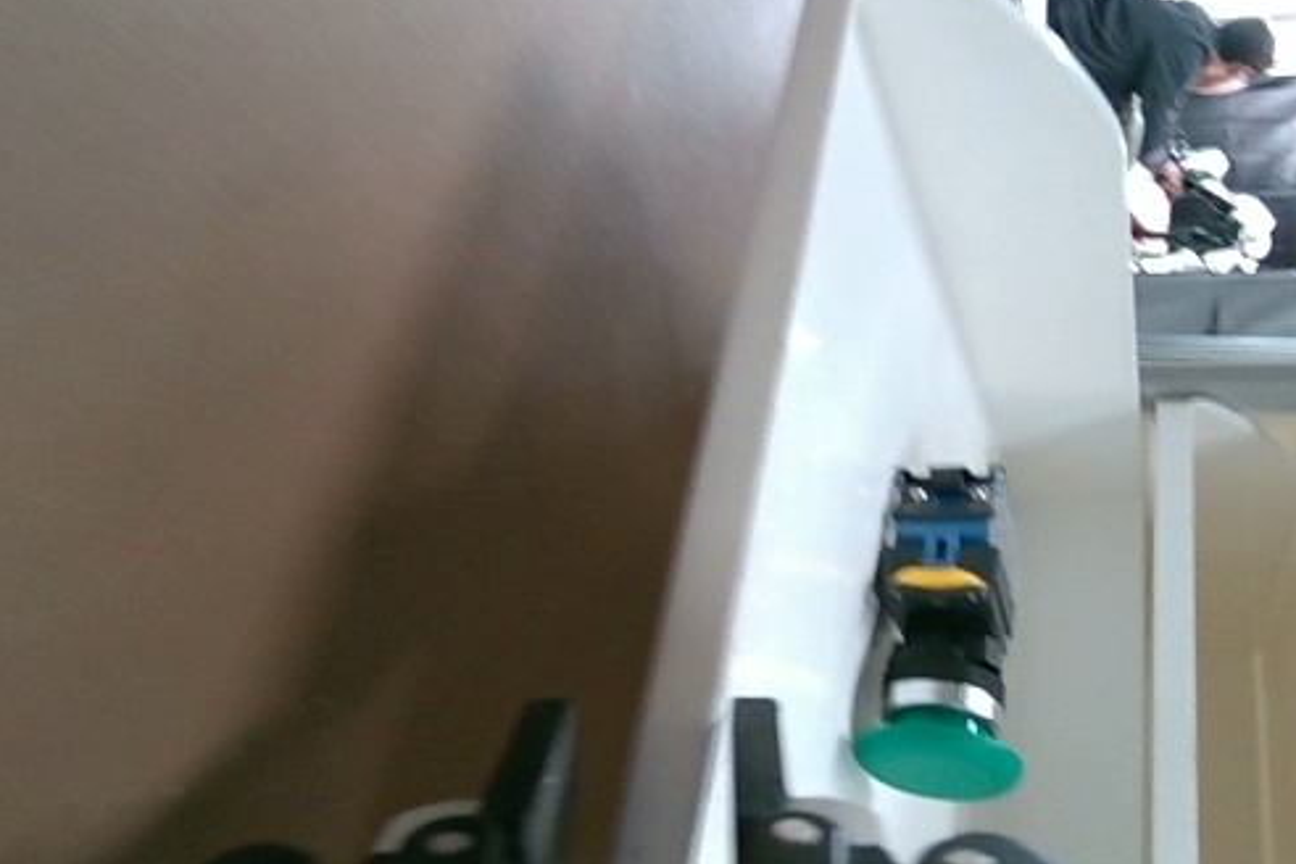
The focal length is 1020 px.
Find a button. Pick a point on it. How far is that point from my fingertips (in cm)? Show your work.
Where the fingertips would meet: pixel (655, 758), depth: about 16.4 cm
Button: pixel (941, 625), depth: about 26.5 cm
Ahead = object depth - fingertip depth = 26.5 - 16.4 = 10.1 cm
Right of the fingertips: about 6.8 cm
Down from the fingertips: about 0.3 cm
Distance = sqrt(ahead^2 + right^2 + down^2) = sqrt(10.1^2 + 6.8^2 + 0.3^2) = 12.2 cm
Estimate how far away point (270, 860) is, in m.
0.11
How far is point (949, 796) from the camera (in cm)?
25.7
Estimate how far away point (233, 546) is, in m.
0.17
